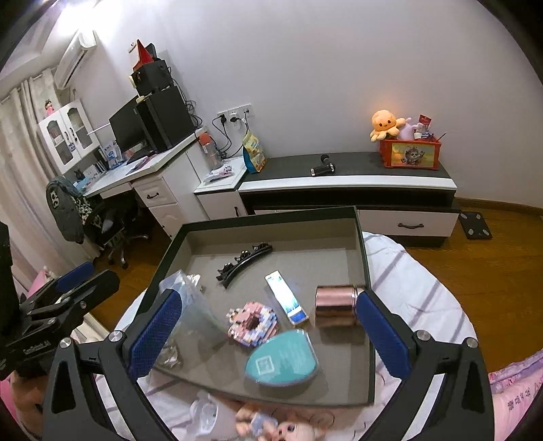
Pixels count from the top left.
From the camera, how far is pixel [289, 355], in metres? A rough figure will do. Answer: 0.17 m or so.
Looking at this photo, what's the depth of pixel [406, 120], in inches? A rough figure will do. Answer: Around 30 in.
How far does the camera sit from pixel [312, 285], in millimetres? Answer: Approximately 258 mm.
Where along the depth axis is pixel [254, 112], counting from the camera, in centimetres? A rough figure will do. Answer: Depth: 114 cm.
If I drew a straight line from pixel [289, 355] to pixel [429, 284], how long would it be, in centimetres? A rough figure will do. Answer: Straight line: 19 cm.
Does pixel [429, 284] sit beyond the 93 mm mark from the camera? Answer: yes
